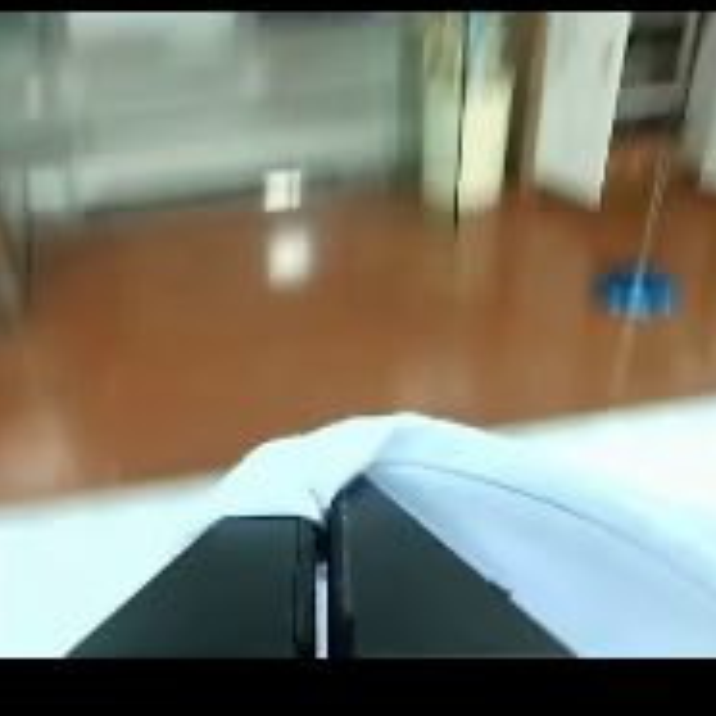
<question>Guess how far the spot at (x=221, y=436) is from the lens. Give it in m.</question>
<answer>About 1.030 meters from the camera.</answer>
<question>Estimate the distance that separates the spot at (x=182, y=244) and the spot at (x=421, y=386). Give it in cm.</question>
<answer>I get 46.8 centimeters.</answer>
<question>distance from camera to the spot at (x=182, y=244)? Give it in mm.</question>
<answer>I'd estimate 1353 millimeters.</answer>
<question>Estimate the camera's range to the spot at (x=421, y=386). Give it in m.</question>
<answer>Maybe 1.092 meters.</answer>
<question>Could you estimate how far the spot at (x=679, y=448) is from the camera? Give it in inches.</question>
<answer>Looks like 40.1 inches.</answer>
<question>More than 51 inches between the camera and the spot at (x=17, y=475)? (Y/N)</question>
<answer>N</answer>
